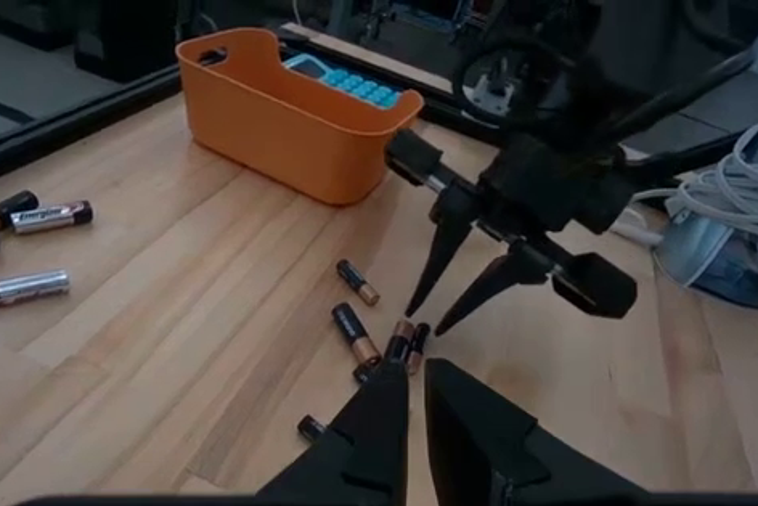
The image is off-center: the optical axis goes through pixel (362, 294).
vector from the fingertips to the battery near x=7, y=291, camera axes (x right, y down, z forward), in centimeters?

(-21.5, -2.0, 18.9)

